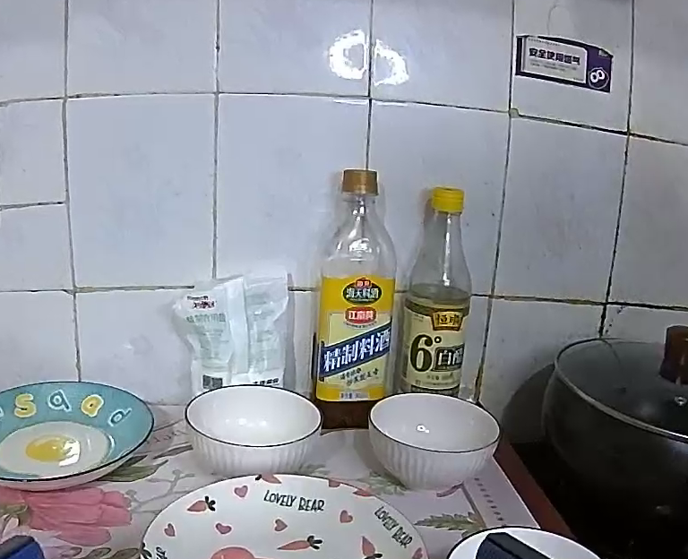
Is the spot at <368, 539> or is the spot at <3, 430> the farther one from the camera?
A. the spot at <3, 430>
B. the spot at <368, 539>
A.
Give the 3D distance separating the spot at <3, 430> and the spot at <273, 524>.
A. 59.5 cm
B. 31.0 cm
B.
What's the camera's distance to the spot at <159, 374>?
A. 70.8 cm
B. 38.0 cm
A.
